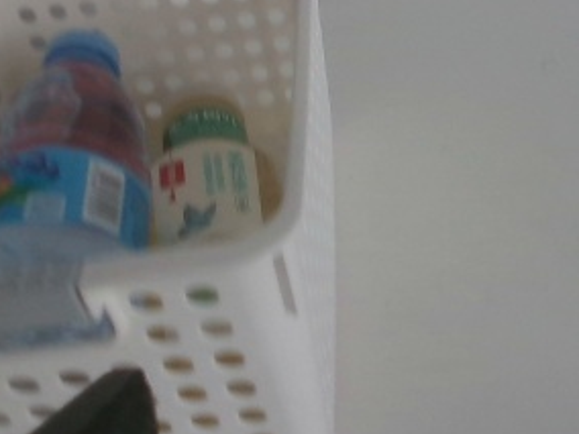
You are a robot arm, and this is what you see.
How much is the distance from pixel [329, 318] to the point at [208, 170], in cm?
approximately 8.1 cm
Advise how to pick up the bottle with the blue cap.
Grip it near the cap and lift straight up.
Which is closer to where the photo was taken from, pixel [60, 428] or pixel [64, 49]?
pixel [60, 428]
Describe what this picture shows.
A blurry view of a white perforated basket holding a reddish bottle with a blue cap and label and a container with a green top and pale label, beside a plain light grey surface.
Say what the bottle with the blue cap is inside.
The bottle with the blue cap is inside a white plastic basket with holes in it.
